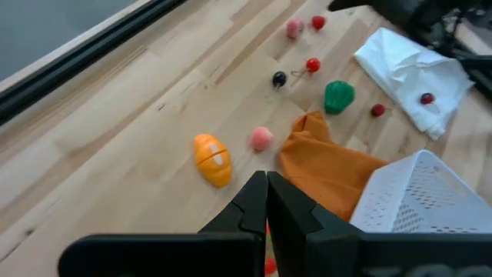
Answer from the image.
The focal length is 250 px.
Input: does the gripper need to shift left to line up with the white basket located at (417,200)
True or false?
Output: False.
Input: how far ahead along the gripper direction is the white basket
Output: 251 millimetres from the fingertips.
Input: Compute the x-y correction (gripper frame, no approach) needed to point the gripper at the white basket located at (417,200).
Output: You'd move 268 millimetres to the right and 174 millimetres down.
